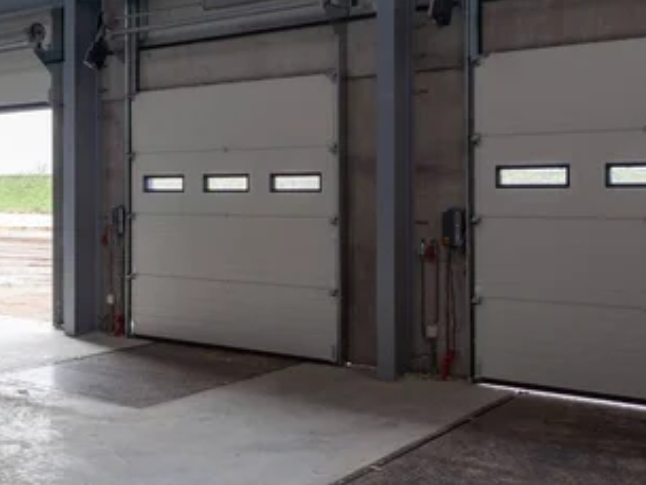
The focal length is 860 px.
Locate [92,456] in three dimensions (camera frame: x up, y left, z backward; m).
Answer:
(-1.34, 1.45, -5.38)

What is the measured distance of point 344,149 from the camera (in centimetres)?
832

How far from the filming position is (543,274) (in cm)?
729

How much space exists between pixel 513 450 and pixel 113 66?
658cm

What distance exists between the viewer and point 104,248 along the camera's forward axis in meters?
10.1

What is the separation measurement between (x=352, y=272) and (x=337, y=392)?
4.86 ft

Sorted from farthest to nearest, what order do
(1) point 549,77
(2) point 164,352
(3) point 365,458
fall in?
(2) point 164,352, (1) point 549,77, (3) point 365,458

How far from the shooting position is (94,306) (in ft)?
33.0

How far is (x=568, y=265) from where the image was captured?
7.16m

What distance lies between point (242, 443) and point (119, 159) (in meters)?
5.16

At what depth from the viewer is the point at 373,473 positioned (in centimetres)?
516

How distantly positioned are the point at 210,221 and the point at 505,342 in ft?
11.3

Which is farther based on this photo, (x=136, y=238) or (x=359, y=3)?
(x=136, y=238)

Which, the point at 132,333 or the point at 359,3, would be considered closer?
the point at 359,3

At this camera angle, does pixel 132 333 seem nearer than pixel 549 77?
No

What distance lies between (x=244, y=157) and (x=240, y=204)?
0.49 meters

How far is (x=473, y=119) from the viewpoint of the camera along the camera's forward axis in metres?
7.52

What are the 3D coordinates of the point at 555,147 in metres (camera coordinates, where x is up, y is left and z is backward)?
(0.79, -1.92, -7.17)

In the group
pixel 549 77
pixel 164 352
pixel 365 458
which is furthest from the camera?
pixel 164 352

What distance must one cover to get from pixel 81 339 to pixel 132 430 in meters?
3.87

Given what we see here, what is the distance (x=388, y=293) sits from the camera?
7.65m

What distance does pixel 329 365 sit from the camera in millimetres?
8369

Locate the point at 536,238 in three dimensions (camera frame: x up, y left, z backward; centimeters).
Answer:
(4, -179, -730)
